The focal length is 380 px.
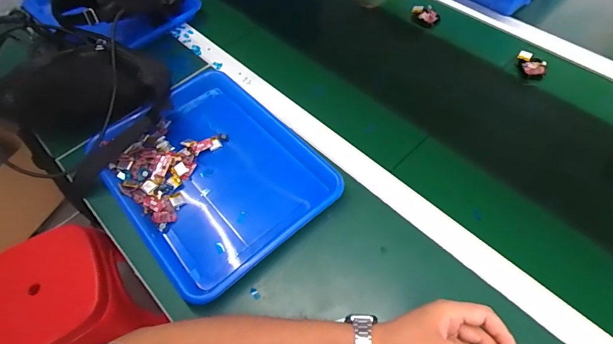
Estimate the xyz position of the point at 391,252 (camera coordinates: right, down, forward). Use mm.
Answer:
(107, 103, 487)

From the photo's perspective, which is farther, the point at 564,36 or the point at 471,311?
the point at 564,36

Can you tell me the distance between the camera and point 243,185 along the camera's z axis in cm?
54.4

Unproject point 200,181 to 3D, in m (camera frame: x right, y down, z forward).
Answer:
(-0.154, 0.013, 0.555)

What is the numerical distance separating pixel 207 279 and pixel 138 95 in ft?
0.937

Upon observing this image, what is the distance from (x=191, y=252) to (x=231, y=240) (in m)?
0.053

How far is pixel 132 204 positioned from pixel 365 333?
349mm

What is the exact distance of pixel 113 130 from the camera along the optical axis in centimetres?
55.5

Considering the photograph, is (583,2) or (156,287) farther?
(583,2)

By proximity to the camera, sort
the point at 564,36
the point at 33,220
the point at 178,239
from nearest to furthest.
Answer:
the point at 178,239
the point at 564,36
the point at 33,220

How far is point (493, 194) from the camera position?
524 millimetres

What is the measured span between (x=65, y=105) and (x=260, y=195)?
0.352 metres

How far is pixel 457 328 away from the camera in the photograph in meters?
0.372

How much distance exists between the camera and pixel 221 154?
1.891 feet

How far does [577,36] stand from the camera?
775mm

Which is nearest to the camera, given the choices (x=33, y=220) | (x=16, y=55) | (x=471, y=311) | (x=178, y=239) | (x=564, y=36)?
(x=471, y=311)

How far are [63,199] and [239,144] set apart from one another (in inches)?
42.96

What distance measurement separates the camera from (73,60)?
0.530 meters

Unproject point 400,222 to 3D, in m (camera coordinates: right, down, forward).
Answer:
(0.121, 0.065, 0.495)

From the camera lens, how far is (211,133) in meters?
0.590

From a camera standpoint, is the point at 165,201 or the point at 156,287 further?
the point at 156,287

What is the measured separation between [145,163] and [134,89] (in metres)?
0.107

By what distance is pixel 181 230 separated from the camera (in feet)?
1.678
